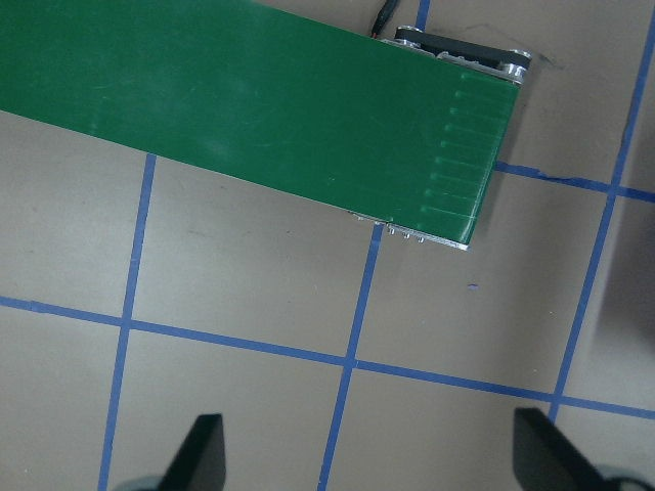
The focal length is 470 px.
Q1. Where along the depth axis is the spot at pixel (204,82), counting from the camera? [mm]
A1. I'd say 407 mm.

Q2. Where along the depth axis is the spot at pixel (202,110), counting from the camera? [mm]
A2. I'd say 409 mm.

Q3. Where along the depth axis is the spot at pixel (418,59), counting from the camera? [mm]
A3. I'd say 410 mm.

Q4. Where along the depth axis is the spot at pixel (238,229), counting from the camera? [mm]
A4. I'd say 494 mm.

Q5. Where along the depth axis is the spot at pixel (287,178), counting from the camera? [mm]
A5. I'd say 417 mm.

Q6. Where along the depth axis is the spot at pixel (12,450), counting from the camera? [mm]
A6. I'd say 520 mm.

